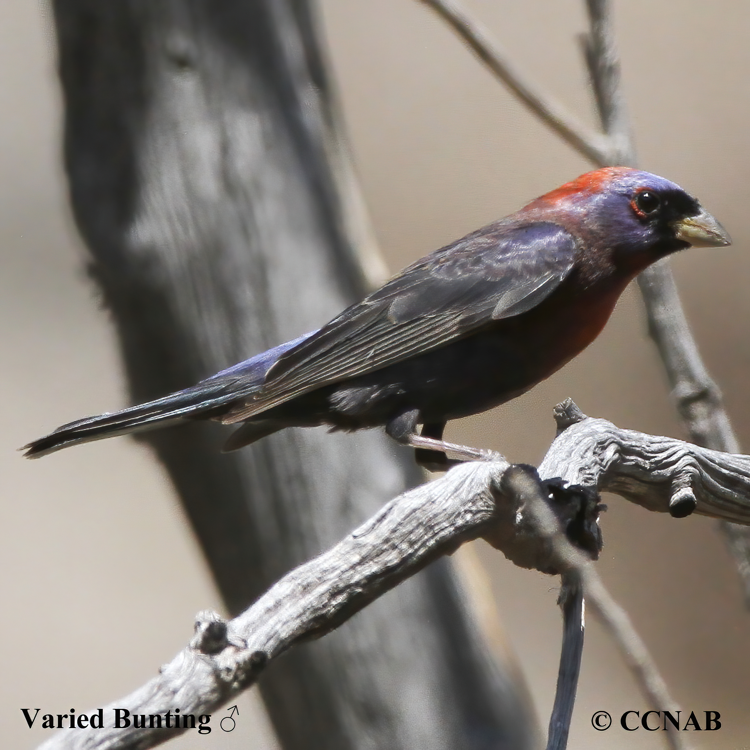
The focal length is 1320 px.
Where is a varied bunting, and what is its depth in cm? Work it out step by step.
Position in the image: (450, 325)
Endpoints: (30, 456), (708, 214)
Size in pixels = sqrt((708 - 30)**2 + (456 - 214)**2) = 720 px
Actual size ~ 12.3 cm
Distance = focal length * actual size / size in pixels = 1320 * 12.3 / 720 = 22.6 cm
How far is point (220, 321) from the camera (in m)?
0.24
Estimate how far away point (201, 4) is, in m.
0.25
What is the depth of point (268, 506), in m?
0.24
